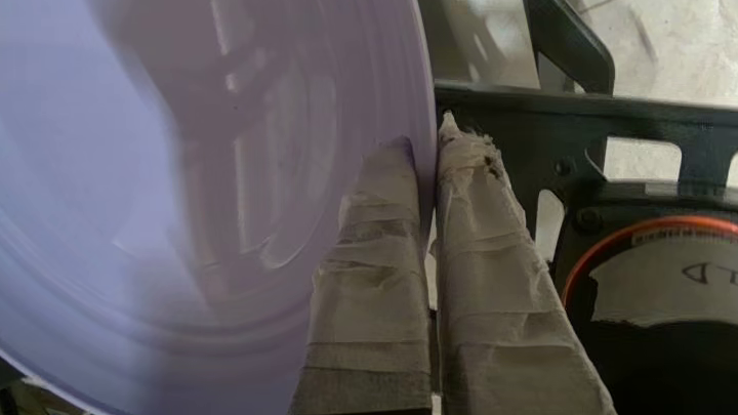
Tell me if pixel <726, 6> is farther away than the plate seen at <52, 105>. yes
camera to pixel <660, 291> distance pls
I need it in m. ~0.200 metres
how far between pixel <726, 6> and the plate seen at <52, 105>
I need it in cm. ~59.4 centimetres
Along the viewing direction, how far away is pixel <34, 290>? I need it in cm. ~21.3 centimetres
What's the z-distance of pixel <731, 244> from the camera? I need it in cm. ~21.9 centimetres
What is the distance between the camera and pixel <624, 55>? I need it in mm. ~654 millimetres
